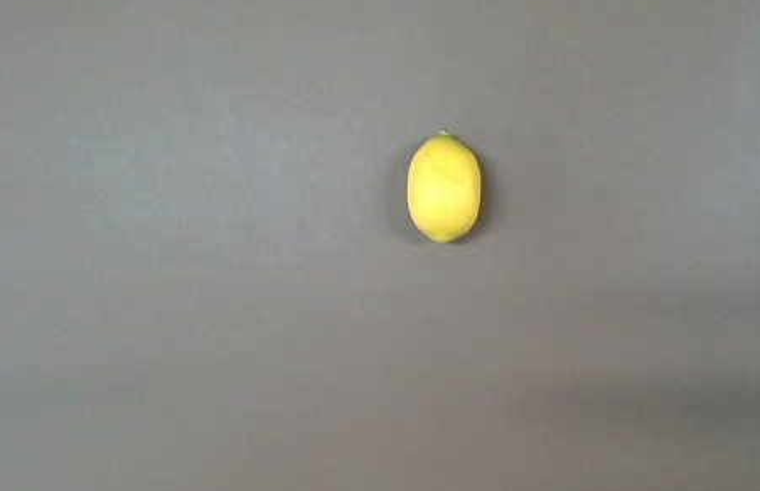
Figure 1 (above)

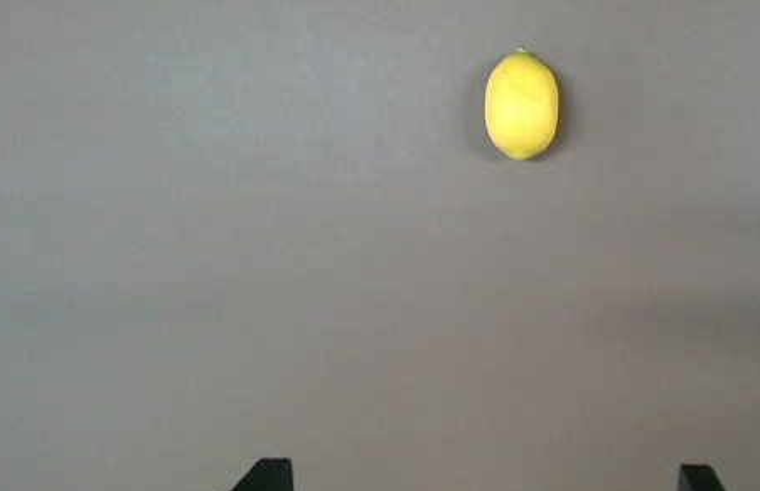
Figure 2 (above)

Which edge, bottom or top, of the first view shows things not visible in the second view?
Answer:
top
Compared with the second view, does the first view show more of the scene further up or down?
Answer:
up
